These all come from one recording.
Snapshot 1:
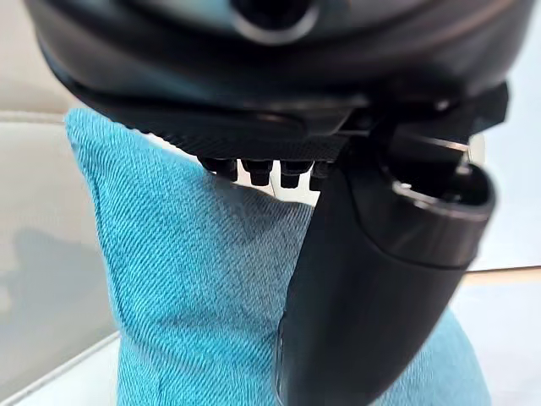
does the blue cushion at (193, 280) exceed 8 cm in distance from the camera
yes

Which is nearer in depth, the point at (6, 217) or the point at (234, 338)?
the point at (234, 338)

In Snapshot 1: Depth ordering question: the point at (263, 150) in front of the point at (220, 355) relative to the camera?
yes

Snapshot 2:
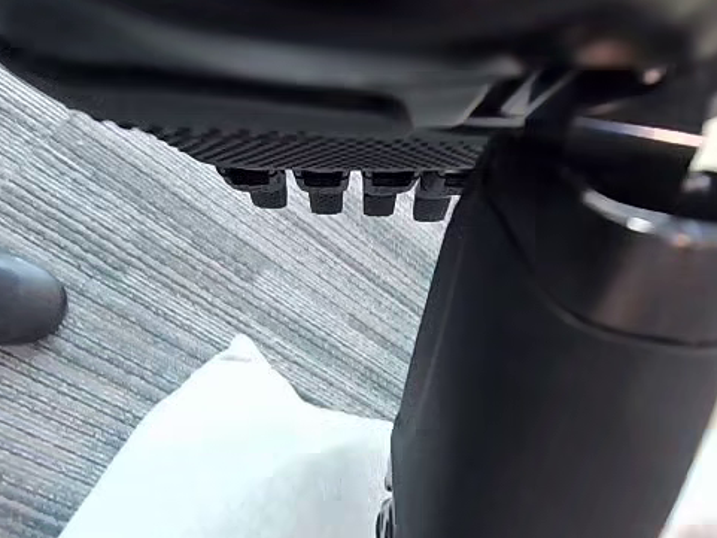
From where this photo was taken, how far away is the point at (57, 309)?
37 cm

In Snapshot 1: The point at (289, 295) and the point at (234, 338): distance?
4 cm

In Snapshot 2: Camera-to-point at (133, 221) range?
41 cm

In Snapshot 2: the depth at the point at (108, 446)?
38 cm

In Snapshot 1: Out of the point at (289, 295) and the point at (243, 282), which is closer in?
the point at (289, 295)

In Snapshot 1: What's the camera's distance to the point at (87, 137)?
10 cm

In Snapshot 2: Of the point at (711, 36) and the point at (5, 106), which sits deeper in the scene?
the point at (5, 106)

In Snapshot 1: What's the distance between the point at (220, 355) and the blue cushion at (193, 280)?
3 cm

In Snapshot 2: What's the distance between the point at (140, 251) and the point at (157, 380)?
12 cm

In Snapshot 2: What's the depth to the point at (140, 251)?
41 cm

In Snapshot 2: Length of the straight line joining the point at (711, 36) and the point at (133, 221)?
44 cm

